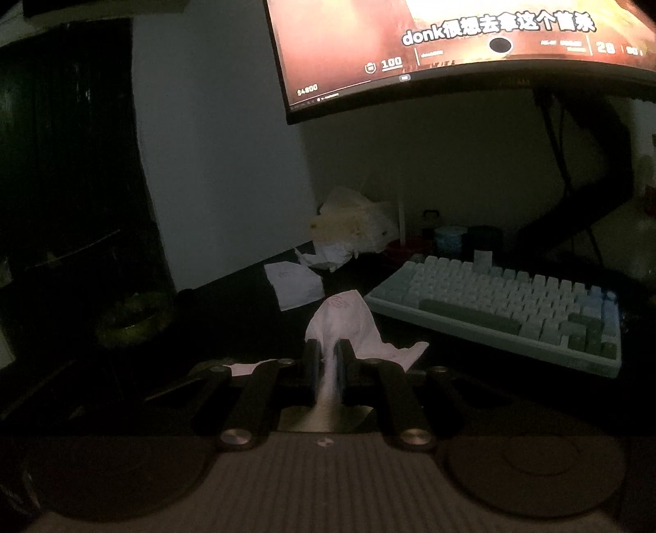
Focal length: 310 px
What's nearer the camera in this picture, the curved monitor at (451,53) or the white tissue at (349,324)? The white tissue
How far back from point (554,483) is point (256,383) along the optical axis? 1.8 inches
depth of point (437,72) 9.6 inches
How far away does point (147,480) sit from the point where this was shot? 1.5 inches
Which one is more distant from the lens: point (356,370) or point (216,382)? Point (356,370)
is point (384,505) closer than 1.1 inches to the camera No
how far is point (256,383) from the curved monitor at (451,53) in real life 12.9 inches
